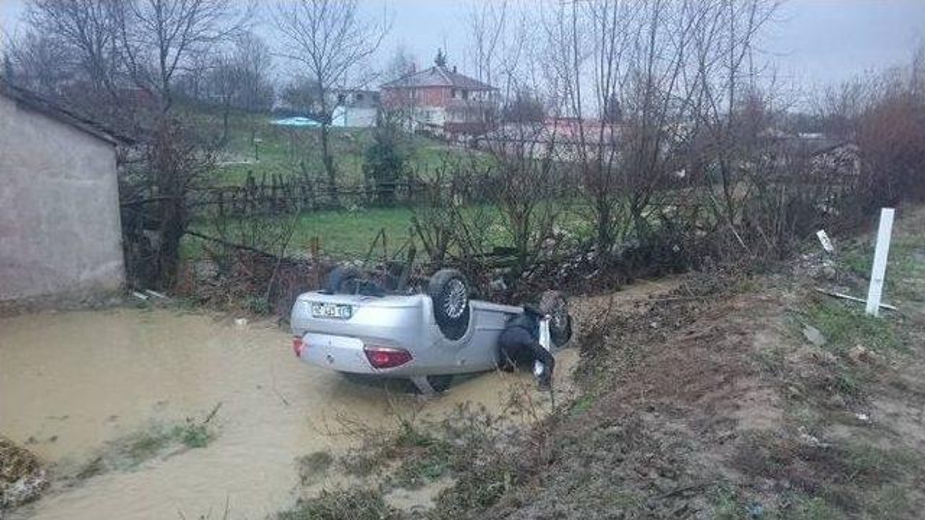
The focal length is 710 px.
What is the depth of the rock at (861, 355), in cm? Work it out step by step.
Opposite edges: (847, 352), (879, 357)
Actual size ≈ 30.2 cm
Size in pixels = √((879 − 847)² + (357 − 352)²) = 32 px
Distance from the camera = focal length × actual size ÷ size in pixels = 710 × 30.2 ÷ 32 = 670.1 cm
